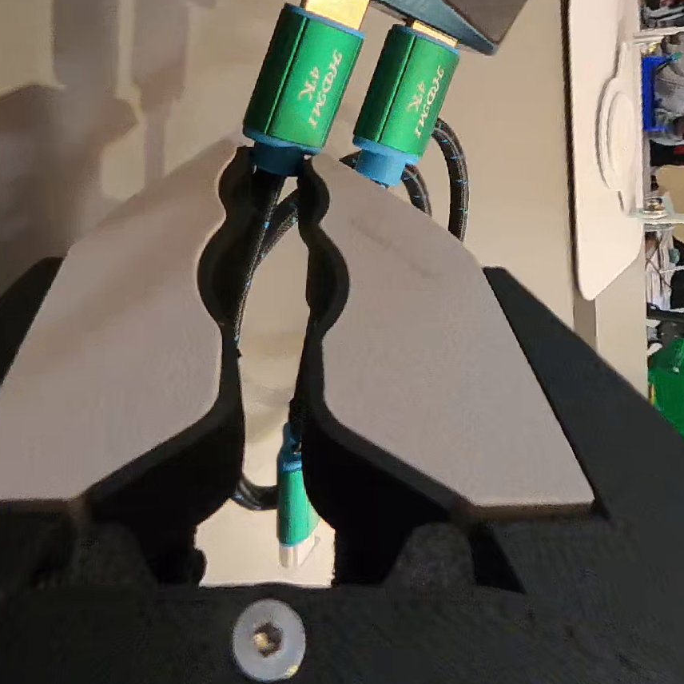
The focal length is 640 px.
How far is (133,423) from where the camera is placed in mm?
73

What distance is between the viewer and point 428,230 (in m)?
0.102

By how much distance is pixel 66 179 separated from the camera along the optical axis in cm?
15.4

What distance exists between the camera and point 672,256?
2286mm

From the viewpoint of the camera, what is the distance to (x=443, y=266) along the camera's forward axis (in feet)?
0.315

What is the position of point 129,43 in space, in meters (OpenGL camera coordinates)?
(-0.059, 0.082, -0.159)

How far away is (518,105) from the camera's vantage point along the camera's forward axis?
1.184ft

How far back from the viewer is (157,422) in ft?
0.242

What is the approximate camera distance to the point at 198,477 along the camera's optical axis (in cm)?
7.5

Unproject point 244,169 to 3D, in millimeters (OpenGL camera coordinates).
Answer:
(-18, 32, -114)

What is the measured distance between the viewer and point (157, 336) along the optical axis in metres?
0.082

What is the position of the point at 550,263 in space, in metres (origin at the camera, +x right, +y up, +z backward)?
(0.132, 0.055, -0.426)
